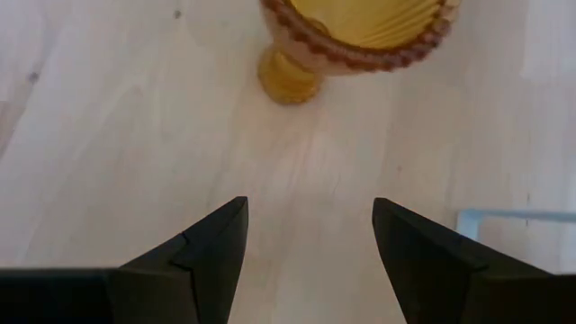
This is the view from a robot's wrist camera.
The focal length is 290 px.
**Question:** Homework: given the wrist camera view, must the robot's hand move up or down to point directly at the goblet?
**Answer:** up

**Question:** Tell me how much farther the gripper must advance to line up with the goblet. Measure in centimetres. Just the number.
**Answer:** 1.2

